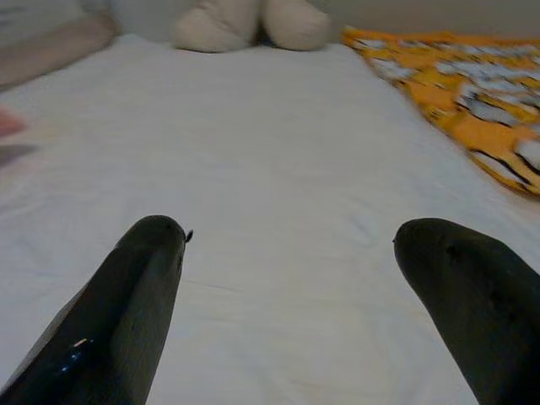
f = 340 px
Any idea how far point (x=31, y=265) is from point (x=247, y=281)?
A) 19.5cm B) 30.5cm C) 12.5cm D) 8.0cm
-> A) 19.5cm
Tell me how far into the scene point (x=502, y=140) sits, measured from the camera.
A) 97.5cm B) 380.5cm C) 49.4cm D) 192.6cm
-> C) 49.4cm
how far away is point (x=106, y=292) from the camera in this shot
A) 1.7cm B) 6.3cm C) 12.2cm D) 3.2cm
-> B) 6.3cm
